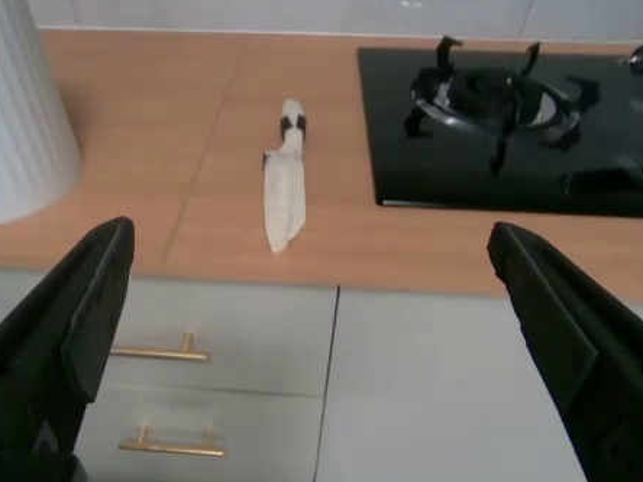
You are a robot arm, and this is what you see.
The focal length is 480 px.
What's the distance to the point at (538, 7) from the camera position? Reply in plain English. From the viewpoint of this photo, the point at (538, 7) is 83 centimeters away.
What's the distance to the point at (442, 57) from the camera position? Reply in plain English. From the viewpoint of this photo, the point at (442, 57) is 71 centimeters away.
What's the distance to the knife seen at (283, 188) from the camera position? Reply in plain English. From the viewpoint of this photo, the knife seen at (283, 188) is 47 centimeters away.
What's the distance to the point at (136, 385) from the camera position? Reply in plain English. From the viewpoint of this photo, the point at (136, 385) is 57 centimeters away.
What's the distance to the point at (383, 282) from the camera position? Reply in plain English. From the viewpoint of this photo, the point at (383, 282) is 41 centimeters away.
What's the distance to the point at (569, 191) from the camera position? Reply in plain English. From the viewpoint of this photo, the point at (569, 191) is 52 centimeters away.
